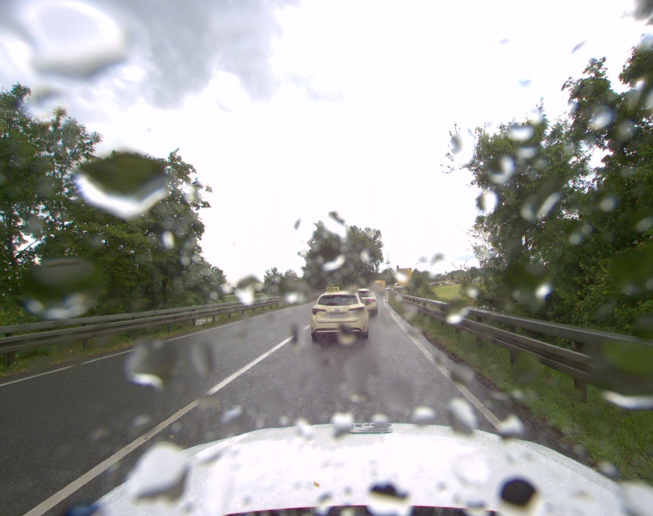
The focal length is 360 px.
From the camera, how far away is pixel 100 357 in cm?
896

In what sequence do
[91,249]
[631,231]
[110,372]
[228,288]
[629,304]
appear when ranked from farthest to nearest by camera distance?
[228,288]
[91,249]
[631,231]
[110,372]
[629,304]

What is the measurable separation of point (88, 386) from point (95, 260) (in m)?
10.2

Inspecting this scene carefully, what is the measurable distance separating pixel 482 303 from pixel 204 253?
47.2 feet

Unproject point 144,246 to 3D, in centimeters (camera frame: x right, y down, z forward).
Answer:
(-736, -39, 1550)

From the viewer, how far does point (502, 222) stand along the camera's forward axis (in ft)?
47.2

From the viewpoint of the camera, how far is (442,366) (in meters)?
6.52

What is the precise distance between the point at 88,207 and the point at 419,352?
13.8m

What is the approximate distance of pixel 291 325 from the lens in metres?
15.2

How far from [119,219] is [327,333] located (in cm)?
1076

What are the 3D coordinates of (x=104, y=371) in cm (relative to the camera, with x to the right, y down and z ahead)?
(-431, 223, 728)

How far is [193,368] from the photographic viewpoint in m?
6.97

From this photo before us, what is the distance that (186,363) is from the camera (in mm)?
7863

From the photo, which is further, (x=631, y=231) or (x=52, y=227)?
(x=52, y=227)

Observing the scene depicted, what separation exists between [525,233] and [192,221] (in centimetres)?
1462

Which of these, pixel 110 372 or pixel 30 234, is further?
pixel 30 234

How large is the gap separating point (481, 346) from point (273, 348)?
5.20 m

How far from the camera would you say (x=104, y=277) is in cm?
1445

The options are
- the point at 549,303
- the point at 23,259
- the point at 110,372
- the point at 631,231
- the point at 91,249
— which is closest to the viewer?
the point at 110,372

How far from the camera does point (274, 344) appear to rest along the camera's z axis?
392 inches

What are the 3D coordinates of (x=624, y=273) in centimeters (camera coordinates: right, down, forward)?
(563, 30, 629)

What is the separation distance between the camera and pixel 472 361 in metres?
6.51

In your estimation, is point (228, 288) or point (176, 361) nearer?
point (176, 361)
